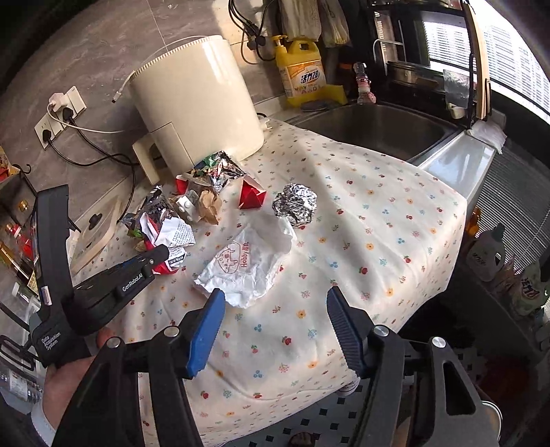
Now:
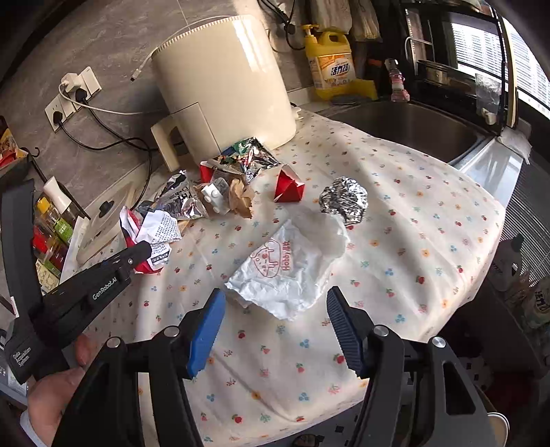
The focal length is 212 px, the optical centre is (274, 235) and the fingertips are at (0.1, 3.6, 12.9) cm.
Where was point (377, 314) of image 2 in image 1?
[321, 302]
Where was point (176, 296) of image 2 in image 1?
[157, 294]
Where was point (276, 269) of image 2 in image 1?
[236, 266]
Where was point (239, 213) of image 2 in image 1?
[208, 221]
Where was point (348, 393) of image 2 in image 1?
[298, 372]
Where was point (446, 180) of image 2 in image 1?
[400, 177]
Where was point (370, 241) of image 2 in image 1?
[318, 238]
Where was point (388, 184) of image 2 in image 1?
[341, 186]
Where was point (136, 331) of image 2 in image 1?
[124, 328]
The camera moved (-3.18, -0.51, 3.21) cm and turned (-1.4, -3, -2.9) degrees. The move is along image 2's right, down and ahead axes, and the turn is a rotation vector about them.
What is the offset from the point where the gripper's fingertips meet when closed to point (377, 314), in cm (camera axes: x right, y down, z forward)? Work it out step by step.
Match in image 1: (321, 302)
Lens distortion: too large to triangulate
Estimated depth ≈ 13.8 cm
Right of the camera ≈ 7.8 cm
Down from the camera ≈ 5.9 cm
Offset = (right, down, depth) − fingertips = (7.8, 5.9, 13.8) − (0.1, 3.6, 12.9) = (7.7, 2.3, 0.9) cm
Between the fingers? no
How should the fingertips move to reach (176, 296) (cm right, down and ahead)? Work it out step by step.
Match in image 1: (157, 294)
Lens distortion: too large to triangulate
Estimated depth ≈ 20.6 cm
Right of the camera ≈ -10.6 cm
Down from the camera ≈ 6.5 cm
Offset = (right, down, depth) − fingertips = (-10.6, 6.5, 20.6) − (0.1, 3.6, 12.9) = (-10.7, 2.9, 7.7) cm
Between the fingers? no
